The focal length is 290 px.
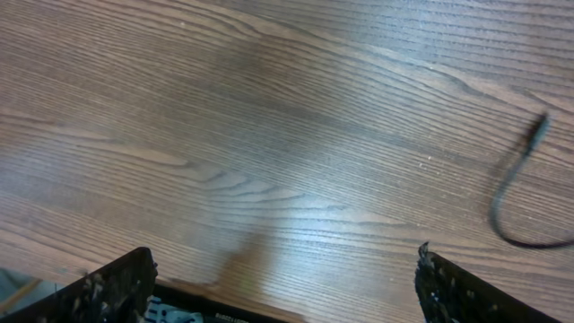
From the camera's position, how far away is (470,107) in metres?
0.270

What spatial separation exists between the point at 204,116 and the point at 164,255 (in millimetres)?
207

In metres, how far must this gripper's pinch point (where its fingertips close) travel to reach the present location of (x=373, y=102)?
0.221

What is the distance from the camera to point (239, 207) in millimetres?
344

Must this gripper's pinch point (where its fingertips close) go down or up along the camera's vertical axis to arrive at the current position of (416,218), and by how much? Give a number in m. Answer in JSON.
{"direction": "down", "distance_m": 0.029}

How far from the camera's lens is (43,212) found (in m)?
0.384

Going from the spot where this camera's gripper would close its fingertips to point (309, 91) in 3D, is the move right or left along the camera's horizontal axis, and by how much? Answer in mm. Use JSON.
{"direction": "right", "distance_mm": 22}

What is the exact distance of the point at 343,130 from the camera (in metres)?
0.293

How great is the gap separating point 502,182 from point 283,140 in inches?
8.94

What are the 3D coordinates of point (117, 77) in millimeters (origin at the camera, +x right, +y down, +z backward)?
(-177, -88, -300)

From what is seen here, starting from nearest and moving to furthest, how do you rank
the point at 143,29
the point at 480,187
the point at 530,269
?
the point at 143,29
the point at 480,187
the point at 530,269

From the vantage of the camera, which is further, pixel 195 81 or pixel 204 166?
pixel 204 166

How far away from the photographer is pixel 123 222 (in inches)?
14.75

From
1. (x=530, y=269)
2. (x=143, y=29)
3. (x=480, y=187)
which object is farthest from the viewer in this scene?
(x=530, y=269)

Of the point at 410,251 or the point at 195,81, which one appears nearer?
the point at 195,81

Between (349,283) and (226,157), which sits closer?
(226,157)

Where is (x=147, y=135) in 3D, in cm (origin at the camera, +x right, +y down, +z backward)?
(-15.5, -3.0, -32.1)

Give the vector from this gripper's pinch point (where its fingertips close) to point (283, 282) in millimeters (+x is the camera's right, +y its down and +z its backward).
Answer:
(-5, 123, -285)

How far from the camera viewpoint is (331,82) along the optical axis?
0.909 ft

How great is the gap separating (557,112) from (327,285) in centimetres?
30.3

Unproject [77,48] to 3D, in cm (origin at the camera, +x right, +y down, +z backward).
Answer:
(-21.5, -11.5, -29.4)

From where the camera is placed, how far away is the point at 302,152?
1.009ft

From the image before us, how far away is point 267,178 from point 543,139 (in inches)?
10.70

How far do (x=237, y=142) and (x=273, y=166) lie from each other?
0.047 meters

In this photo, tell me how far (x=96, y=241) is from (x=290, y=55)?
0.358 metres

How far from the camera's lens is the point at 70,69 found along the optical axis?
303 millimetres

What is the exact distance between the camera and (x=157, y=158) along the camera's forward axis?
0.331 m
